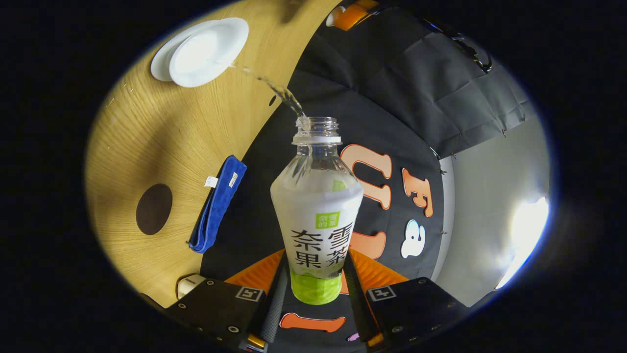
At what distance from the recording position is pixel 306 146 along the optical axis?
0.280 feet

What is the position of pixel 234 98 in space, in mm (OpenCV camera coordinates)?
(-166, -194, 255)

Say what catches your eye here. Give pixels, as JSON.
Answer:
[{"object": "water bottle", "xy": [317, 211]}, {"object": "coaster", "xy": [154, 209]}, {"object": "teacup", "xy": [205, 51]}]

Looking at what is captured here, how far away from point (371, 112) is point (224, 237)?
3.105 ft

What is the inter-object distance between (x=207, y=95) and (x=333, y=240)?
26.8cm

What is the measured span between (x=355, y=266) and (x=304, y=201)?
75mm

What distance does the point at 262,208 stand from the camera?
1.691 ft

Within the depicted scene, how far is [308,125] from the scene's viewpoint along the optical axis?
83 millimetres

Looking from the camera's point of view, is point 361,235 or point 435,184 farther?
point 435,184

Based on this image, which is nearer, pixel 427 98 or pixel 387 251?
pixel 387 251

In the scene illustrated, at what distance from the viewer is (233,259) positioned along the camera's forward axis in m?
0.42

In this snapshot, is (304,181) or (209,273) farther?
(209,273)

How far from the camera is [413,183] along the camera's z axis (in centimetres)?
80.2

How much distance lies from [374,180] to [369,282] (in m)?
0.65

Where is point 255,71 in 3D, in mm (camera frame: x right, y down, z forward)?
(-132, -277, 252)

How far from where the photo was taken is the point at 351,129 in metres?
0.71

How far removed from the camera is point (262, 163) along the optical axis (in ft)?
1.92

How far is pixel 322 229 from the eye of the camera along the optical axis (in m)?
0.08
